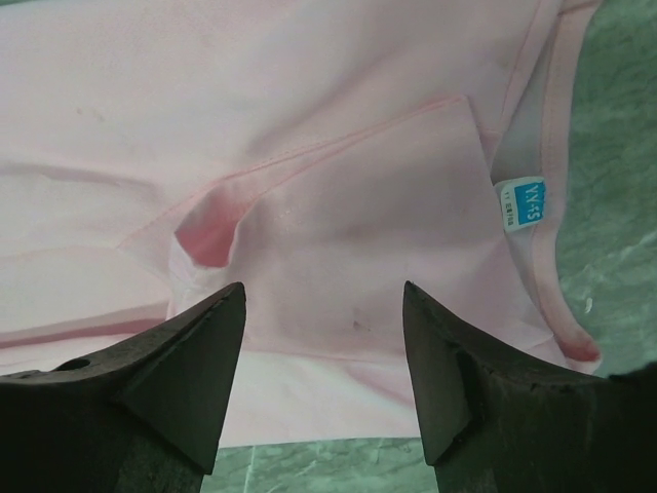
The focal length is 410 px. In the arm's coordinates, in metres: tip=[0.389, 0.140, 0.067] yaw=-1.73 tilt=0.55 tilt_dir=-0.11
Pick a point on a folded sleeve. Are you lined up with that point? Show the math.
Folded sleeve: at (349, 236)
Where the gripper would land: (329, 248)
Error right in the image ≈ 0.010 m
Error up in the image ≈ 0.006 m
Image right, in the arm's axes = (cos(yaw), sin(yaw)) = (cos(-1.73), sin(-1.73)) = (-0.159, -0.987)
Image up, in the arm's axes = (-sin(yaw), cos(yaw)) = (0.987, -0.159)
Move = error right · image right + error up · image up = 0.010 · (-0.159, -0.987) + 0.006 · (0.987, -0.159) = (0.004, -0.011) m
Target = tip + move = (0.389, 0.140) + (0.004, -0.011) = (0.393, 0.129) m
Distance to move = √(0.004² + (-0.011)²) = 0.012 m
Lined up (within 0.02 m)? 0.012 < 0.02, so yes
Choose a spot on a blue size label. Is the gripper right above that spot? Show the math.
Blue size label: at (526, 202)
Where the gripper would land: (329, 248)
Error right in the image ≈ 0.093 m
Error up in the image ≈ 0.023 m
Image right, in the arm's axes = (cos(yaw), sin(yaw)) = (cos(-1.73), sin(-1.73)) = (-0.159, -0.987)
Image up, in the arm's axes = (-sin(yaw), cos(yaw)) = (0.987, -0.159)
Move = error right · image right + error up · image up = 0.093 · (-0.159, -0.987) + 0.023 · (0.987, -0.159) = (0.008, -0.095) m
Target = tip + move = (0.389, 0.140) + (0.008, -0.095) = (0.397, 0.045) m
Distance to move = √(0.008² + (-0.095)²) = 0.095 m
Lined up (within 0.02 m)? 0.095 ≥ 0.02, so no
